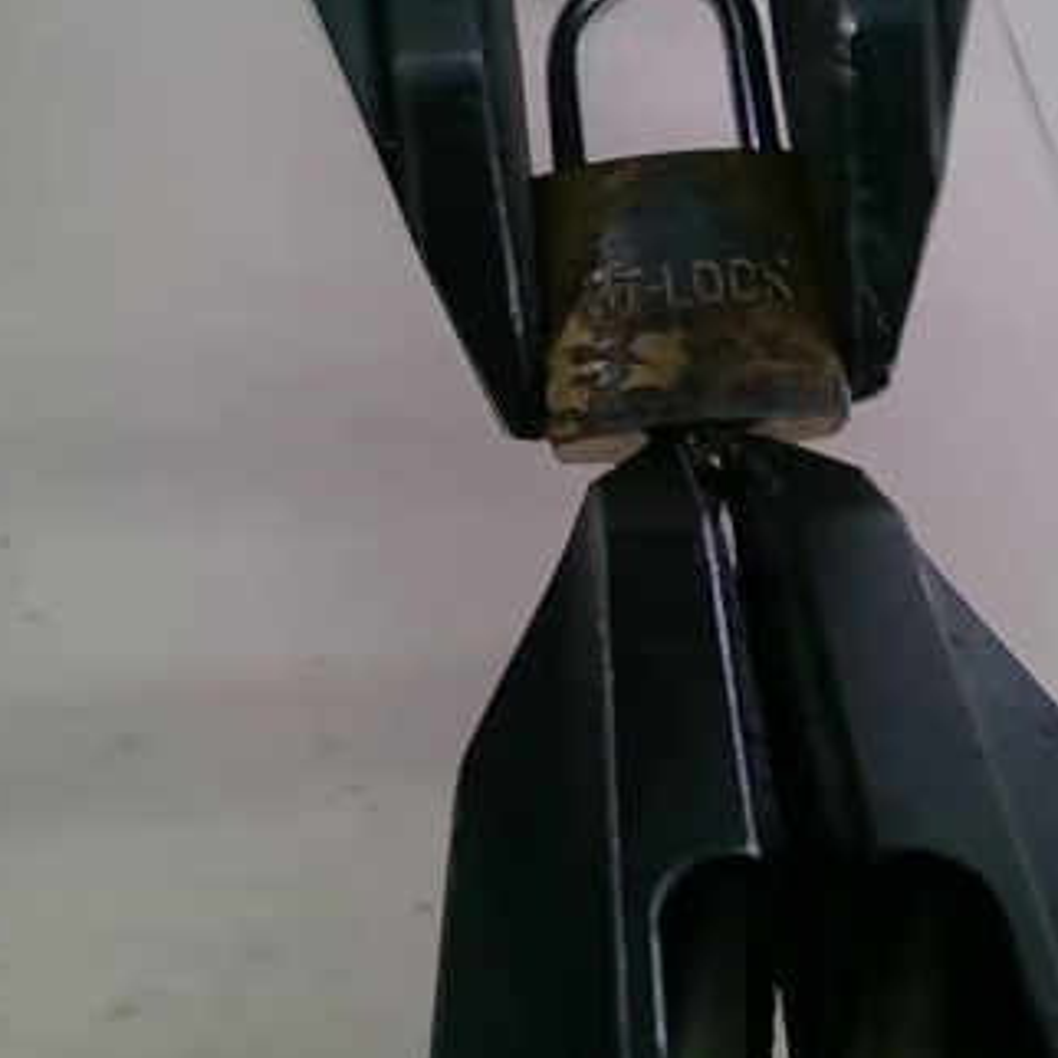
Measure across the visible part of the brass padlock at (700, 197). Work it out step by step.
Actual size ≈ 2.0 cm
Edges: (541, 216), (802, 186)
Size in the image = √((802 − 541)² + (216 − 186)²) = 263 px
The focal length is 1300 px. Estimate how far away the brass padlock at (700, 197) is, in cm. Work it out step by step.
Depth = focal length × actual size ÷ size in the image = 1300 × 2.0 ÷ 263 = 9.9 cm
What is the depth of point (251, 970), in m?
0.145
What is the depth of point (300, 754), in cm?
15.8
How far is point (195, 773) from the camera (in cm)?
15.4
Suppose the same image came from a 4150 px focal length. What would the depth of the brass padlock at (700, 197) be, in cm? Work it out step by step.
Depth = focal length × actual size ÷ size in the image = 4150 × 2.0 ÷ 263 = 31.6 cm
